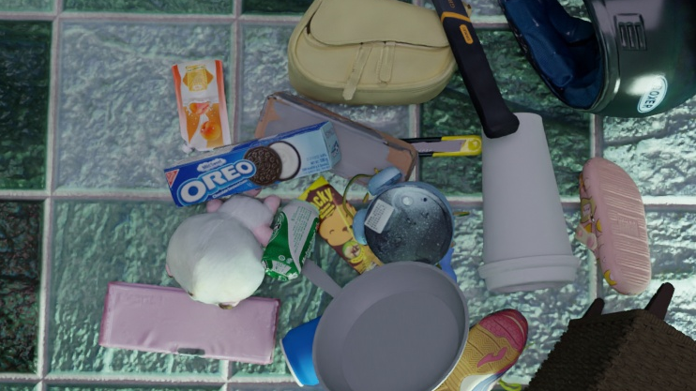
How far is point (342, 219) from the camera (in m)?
1.16
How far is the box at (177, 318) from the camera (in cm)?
115.6
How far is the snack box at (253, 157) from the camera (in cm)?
112.7
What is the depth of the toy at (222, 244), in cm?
113.6
